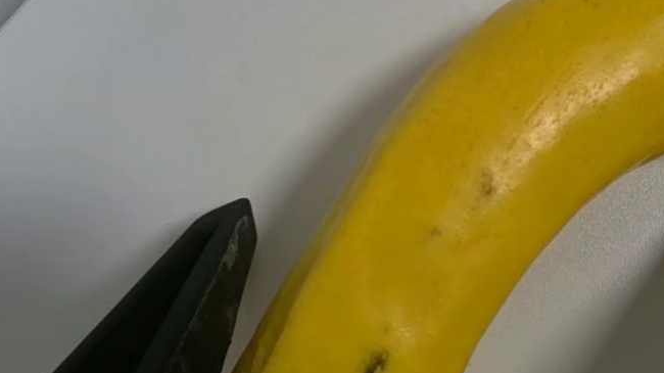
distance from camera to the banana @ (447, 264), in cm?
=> 9.4cm
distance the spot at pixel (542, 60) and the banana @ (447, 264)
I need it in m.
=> 0.035m
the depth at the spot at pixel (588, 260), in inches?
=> 5.2in
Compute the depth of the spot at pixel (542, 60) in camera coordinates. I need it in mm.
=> 99mm
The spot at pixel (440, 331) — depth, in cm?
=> 9.4cm
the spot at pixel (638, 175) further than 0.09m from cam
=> yes
